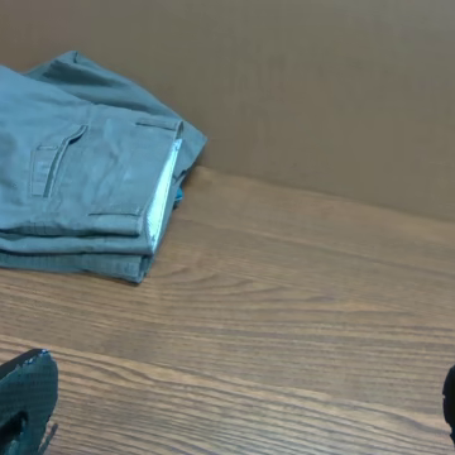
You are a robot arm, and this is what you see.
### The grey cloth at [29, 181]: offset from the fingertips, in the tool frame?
Left by 0.206 metres, then down by 0.054 metres, then forward by 0.285 metres

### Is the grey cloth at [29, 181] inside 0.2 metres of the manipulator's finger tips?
Nope

